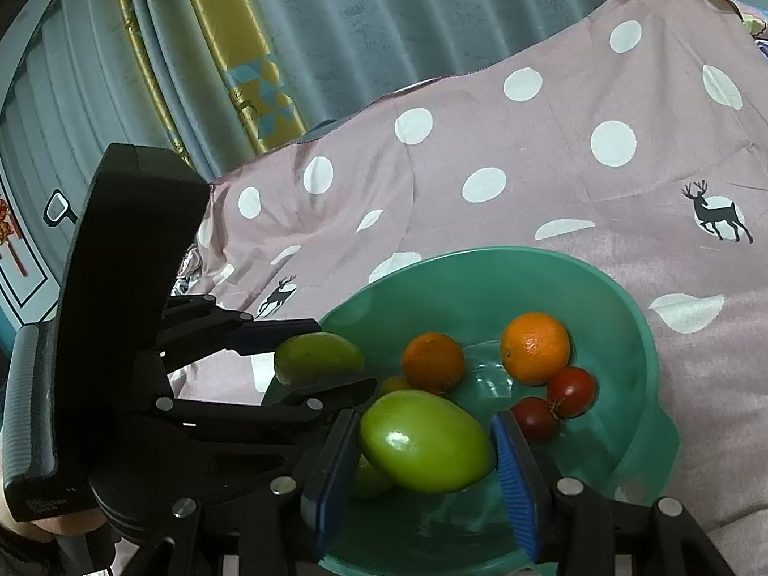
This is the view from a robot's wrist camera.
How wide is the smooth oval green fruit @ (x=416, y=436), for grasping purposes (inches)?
1.6 inches
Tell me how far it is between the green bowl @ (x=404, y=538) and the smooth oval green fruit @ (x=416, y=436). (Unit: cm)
10.1 centimeters
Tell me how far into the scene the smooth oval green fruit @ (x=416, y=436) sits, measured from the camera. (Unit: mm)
100 millimeters
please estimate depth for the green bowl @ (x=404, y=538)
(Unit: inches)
6.4 inches
